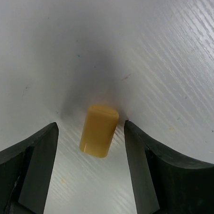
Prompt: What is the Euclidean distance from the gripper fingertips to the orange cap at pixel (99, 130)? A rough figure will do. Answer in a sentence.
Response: The distance from the fingertips to the orange cap at pixel (99, 130) is 13 millimetres.

